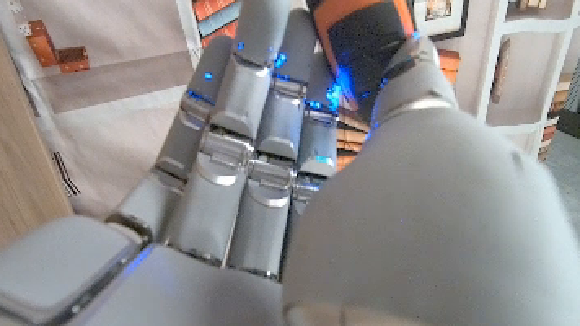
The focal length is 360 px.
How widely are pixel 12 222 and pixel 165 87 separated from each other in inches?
8.96

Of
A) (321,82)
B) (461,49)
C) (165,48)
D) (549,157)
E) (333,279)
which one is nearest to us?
(333,279)

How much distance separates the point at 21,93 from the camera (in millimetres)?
412

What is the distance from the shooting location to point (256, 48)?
125 millimetres

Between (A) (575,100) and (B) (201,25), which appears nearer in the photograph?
(B) (201,25)

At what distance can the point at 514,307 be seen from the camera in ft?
0.143

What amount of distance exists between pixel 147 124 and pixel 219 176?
1.375 ft

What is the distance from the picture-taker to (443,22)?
0.560 m

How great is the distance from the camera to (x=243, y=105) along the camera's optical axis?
0.120 meters

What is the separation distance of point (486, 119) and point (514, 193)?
0.704 meters

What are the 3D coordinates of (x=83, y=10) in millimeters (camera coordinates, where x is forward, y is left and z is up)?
(414, 238, 161)

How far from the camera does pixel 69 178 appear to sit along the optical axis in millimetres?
487

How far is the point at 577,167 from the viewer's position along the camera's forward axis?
4.042 feet

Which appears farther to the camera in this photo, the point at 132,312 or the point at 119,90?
the point at 119,90

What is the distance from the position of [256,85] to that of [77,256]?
76mm

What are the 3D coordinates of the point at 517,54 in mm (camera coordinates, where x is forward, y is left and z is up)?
(628, -371, 163)

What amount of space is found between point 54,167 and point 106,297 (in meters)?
0.487

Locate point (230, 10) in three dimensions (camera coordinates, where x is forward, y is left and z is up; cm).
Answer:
(46.3, 7.6, 17.6)

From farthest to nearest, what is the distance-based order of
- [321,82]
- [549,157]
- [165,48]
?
[549,157] > [165,48] > [321,82]

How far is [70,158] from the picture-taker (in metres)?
0.477

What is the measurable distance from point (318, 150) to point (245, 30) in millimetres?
45

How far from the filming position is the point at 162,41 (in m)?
0.452

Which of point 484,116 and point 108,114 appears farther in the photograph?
point 484,116
